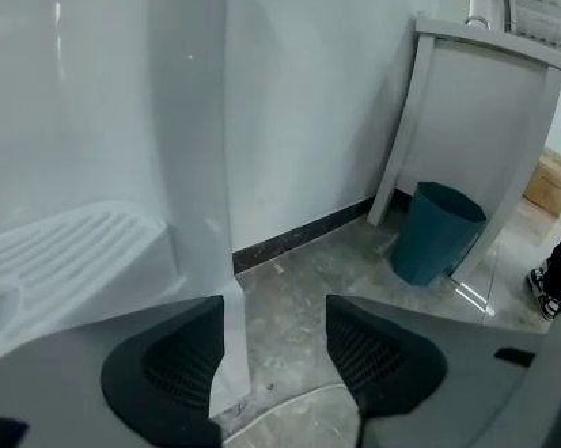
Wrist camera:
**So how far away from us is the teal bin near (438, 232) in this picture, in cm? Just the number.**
47.5

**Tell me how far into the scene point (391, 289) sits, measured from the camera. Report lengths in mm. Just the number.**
591

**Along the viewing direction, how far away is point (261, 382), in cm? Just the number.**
37.9

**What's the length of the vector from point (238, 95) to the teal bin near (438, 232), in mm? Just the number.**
585

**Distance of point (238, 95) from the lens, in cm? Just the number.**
31.2

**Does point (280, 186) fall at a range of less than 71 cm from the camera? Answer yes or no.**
yes

